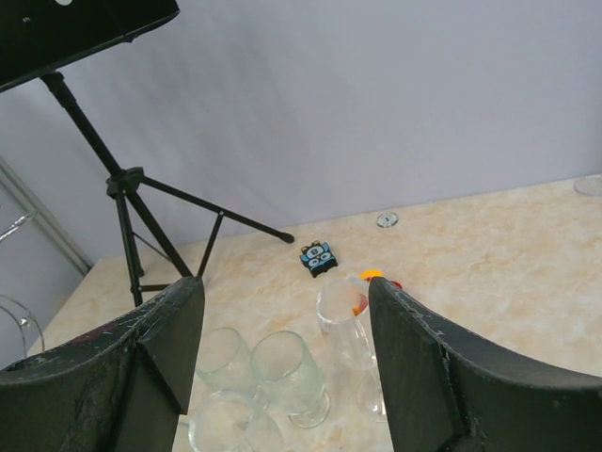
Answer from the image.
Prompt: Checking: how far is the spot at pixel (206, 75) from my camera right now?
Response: 26.8 inches

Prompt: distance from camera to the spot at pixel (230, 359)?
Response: 18.7 inches

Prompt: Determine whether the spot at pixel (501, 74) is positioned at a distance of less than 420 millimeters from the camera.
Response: nope

